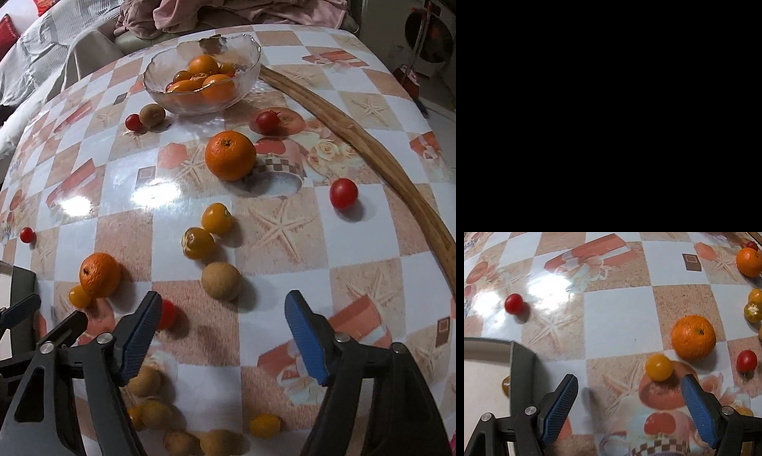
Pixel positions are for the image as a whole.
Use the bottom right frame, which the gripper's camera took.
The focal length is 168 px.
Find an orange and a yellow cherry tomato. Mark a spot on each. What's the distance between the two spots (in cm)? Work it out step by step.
Orange: pixel (693, 336), depth ≈ 11.4 cm
Yellow cherry tomato: pixel (659, 367), depth ≈ 11.8 cm
Offset in the image plane ≈ 3.3 cm
Depth offset = 11.8 - 11.4 = 0.4 cm
Total distance = √(offset in the image plane² + depth offset²) = √(3.3² + 0.4²) = 3.3 cm
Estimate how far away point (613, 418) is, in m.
0.121
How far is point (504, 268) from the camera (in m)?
0.163
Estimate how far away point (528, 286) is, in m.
0.155
